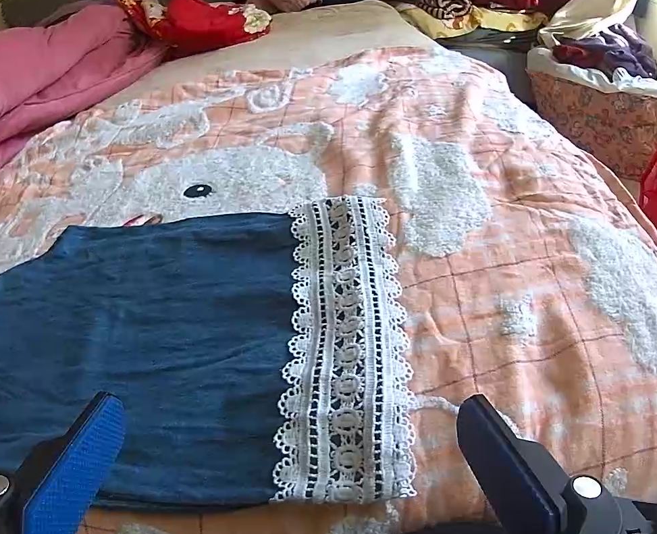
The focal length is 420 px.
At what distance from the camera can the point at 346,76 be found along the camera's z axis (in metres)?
0.61

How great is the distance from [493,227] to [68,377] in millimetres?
329

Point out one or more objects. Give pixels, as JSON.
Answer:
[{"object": "lace hem", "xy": [342, 353]}]

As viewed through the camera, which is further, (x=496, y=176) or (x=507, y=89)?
(x=507, y=89)

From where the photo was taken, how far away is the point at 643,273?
0.821 ft

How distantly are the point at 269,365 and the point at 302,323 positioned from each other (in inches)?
1.33

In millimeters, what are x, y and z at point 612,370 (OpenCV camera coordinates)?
(174, 59, 203)

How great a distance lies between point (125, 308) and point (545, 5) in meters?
1.79

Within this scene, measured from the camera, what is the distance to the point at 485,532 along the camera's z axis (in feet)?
0.53

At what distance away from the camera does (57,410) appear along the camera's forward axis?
8.55 inches

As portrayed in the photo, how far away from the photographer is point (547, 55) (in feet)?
3.91

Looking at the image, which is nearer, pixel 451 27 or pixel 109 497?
pixel 109 497

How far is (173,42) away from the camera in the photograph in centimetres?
101.8

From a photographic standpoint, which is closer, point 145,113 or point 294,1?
point 145,113

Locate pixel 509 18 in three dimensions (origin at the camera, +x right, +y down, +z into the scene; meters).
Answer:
(0.743, -0.989, 1.331)

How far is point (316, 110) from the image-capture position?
52.1 centimetres

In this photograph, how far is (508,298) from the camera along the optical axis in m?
0.25

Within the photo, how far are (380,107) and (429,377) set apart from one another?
0.39 metres
